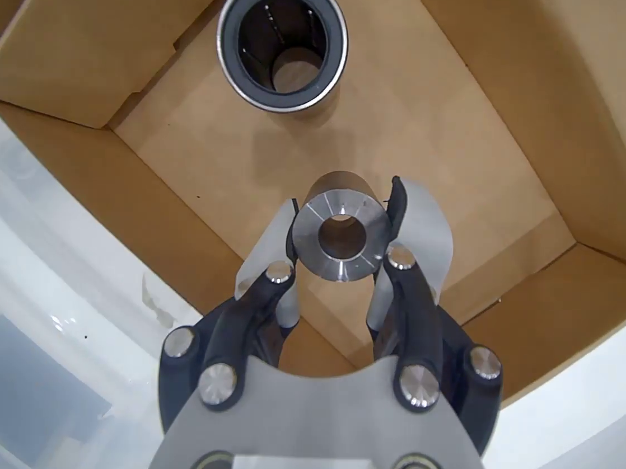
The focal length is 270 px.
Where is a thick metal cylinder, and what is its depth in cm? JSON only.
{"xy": [283, 42], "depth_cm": 14.8}
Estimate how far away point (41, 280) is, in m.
0.215
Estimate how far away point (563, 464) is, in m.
0.276
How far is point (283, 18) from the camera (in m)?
0.119
